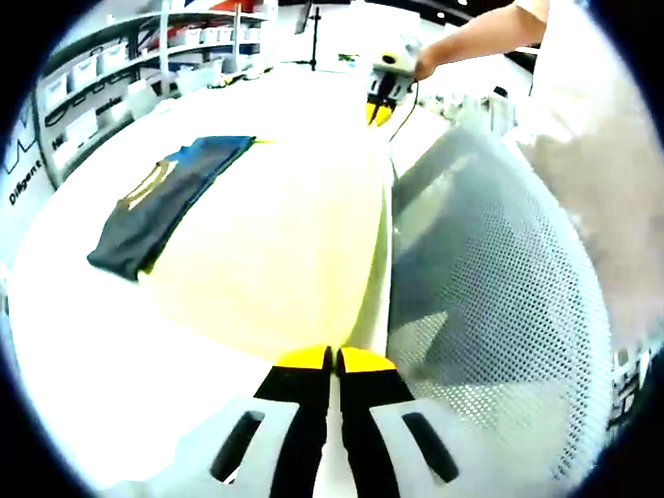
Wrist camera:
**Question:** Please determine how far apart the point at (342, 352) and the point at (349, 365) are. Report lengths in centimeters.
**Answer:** 1.5 cm.

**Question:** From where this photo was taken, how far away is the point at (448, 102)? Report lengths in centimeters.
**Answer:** 381.8 cm.

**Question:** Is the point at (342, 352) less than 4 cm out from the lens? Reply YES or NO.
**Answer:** NO.

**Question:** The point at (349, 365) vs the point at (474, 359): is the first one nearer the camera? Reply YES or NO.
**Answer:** YES.

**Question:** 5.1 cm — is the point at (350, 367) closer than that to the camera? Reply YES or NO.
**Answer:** NO.

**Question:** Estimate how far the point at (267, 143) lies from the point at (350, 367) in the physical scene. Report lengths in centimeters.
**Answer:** 42.3 cm.

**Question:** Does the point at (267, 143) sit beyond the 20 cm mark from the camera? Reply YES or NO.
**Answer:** YES.

